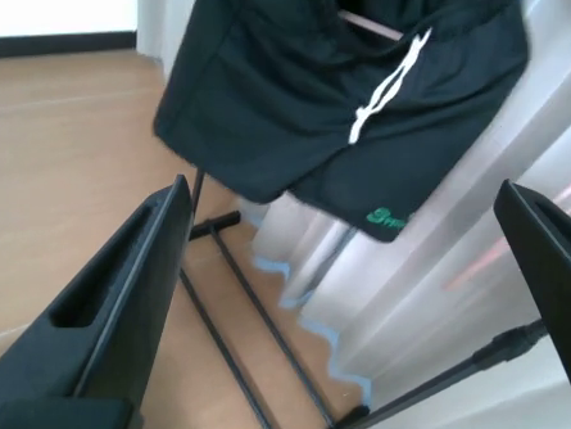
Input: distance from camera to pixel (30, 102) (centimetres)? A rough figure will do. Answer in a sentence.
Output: The camera is separated from pixel (30, 102) by 156 cm.
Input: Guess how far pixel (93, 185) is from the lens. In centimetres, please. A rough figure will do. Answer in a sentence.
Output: Measured from the camera, pixel (93, 185) is 143 cm away.
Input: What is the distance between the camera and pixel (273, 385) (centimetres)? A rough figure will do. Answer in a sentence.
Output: In this image, the depth of pixel (273, 385) is roughly 120 cm.
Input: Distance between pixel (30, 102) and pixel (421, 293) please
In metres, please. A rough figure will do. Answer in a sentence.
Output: Between pixel (30, 102) and pixel (421, 293), the distance is 1.53 m.
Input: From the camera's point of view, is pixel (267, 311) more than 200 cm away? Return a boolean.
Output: False
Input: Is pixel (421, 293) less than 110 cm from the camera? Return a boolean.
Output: True
